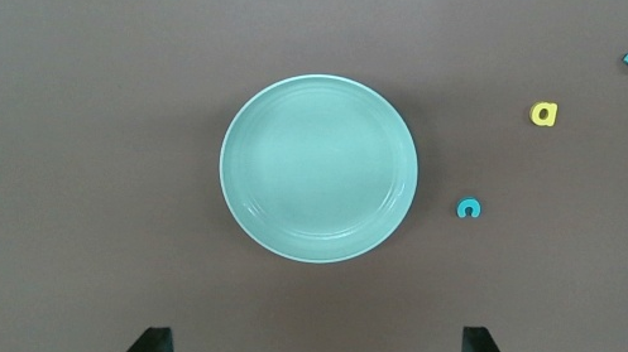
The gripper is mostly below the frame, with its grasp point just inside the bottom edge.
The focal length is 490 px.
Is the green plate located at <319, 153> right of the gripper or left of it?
Left.
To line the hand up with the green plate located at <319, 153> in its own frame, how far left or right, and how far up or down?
2.2 centimeters to the left; 3.2 centimeters up.
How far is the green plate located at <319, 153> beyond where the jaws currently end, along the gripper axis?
34.6 centimeters.
